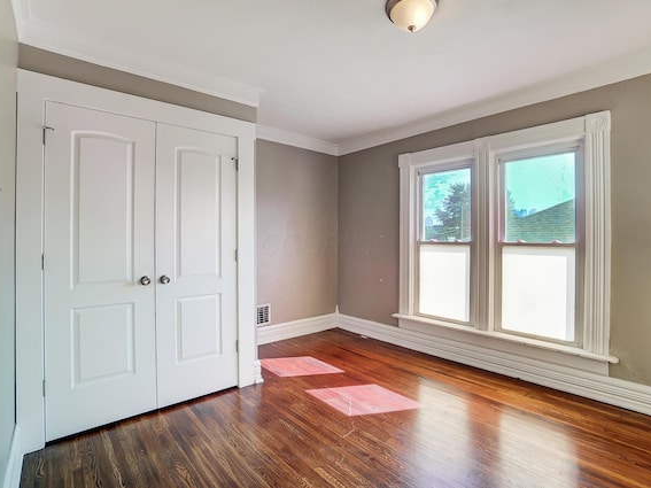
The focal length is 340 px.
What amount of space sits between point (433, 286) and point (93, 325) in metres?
3.11

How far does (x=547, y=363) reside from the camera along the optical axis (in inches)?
113

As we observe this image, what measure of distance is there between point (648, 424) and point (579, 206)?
1.60 metres

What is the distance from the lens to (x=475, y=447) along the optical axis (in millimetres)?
2049

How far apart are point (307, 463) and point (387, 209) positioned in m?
2.92

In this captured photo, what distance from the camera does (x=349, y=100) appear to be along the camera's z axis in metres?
3.17

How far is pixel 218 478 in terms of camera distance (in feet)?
6.02

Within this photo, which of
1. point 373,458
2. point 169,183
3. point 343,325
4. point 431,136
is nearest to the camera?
point 373,458

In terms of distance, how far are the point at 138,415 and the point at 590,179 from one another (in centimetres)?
379

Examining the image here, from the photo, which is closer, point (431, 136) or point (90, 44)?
point (90, 44)

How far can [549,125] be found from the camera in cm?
281

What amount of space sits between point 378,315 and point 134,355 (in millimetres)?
2725

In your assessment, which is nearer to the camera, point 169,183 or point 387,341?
point 169,183

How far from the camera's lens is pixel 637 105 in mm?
2416

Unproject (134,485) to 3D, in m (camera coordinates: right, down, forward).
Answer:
(-0.98, 1.24, 1.79)

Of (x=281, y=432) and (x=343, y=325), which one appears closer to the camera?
(x=281, y=432)

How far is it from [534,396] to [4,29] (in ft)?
13.0

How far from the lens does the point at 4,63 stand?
63.5 inches

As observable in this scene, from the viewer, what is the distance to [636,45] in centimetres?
221

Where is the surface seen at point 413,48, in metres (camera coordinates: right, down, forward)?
(0.60, -1.31, 2.28)

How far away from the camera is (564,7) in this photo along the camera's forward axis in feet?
6.06

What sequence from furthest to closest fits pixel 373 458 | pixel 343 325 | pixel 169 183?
1. pixel 343 325
2. pixel 169 183
3. pixel 373 458

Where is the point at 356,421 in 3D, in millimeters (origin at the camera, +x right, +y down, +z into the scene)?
(217, 1231, 2358)
